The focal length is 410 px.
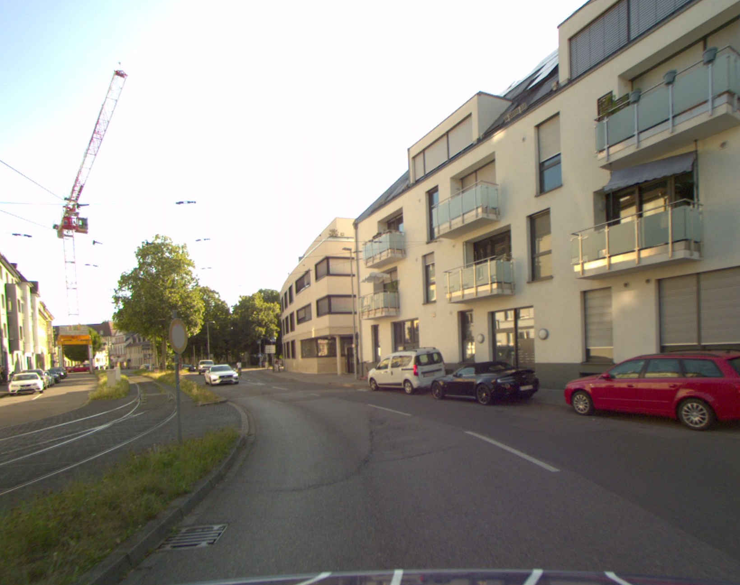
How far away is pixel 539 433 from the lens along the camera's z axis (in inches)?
329

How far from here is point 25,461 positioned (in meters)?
8.28

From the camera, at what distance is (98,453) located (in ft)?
28.3

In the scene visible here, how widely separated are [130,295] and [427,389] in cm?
4683

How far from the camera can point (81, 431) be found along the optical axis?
11540mm

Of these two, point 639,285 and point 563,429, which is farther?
point 639,285

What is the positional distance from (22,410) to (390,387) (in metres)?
16.2

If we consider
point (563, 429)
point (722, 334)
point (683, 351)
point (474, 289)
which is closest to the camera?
point (563, 429)

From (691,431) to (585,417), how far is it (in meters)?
2.44

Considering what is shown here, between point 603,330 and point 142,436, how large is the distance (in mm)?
13647

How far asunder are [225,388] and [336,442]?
20293 mm

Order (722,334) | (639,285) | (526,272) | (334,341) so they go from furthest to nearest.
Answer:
1. (334,341)
2. (526,272)
3. (639,285)
4. (722,334)

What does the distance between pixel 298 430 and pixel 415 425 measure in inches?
114

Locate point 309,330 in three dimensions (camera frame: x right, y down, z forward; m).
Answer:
(-5.50, 3.61, 38.59)

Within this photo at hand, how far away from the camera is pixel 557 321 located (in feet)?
45.6

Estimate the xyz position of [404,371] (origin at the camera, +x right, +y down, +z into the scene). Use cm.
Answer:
(145, 322, 1641)

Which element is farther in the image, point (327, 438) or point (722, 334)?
point (722, 334)

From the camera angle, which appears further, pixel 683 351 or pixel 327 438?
pixel 683 351

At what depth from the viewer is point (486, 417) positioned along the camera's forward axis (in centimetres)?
1087

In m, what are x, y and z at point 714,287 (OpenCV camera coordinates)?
(8.79, -0.14, 10.00)

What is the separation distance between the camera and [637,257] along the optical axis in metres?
10.7

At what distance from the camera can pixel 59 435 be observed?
1110cm

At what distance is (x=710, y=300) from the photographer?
10024 mm
